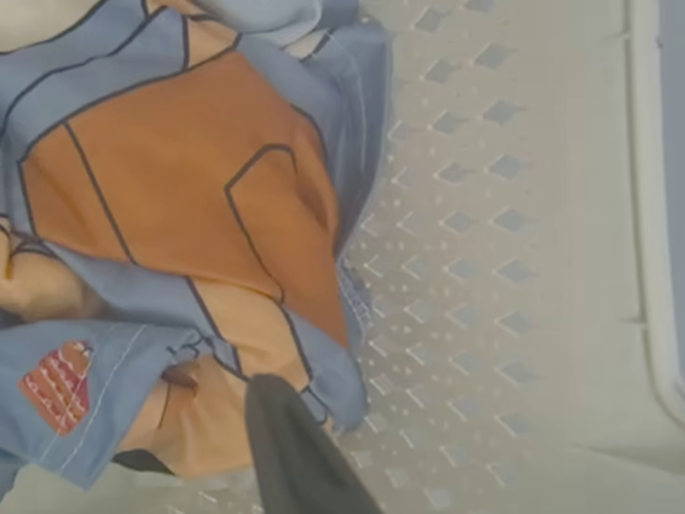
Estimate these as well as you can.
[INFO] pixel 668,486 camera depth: 16.5 cm
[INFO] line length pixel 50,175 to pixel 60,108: 1.7 cm
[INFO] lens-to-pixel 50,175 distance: 16.2 cm
